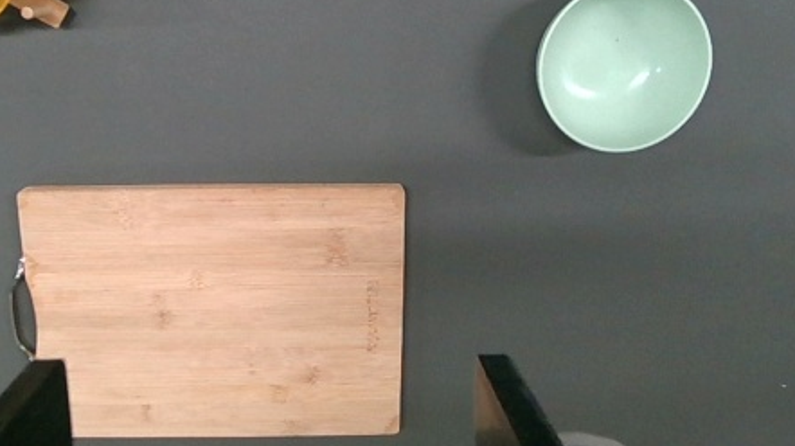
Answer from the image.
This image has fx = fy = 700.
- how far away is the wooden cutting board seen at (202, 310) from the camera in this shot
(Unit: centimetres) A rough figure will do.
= 62
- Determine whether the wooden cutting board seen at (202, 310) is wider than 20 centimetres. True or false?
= true
